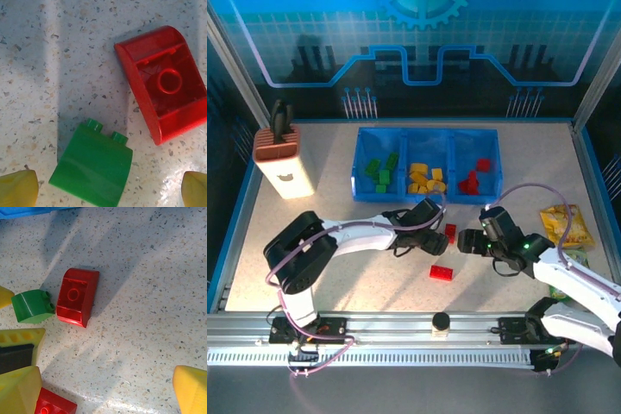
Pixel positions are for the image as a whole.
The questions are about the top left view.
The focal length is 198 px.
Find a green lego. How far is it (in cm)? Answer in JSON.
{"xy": [91, 167], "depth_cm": 8.8}
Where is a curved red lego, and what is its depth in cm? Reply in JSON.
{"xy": [163, 84], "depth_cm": 10.2}
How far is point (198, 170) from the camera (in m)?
0.12
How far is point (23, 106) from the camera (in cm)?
11.2
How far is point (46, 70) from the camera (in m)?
0.12
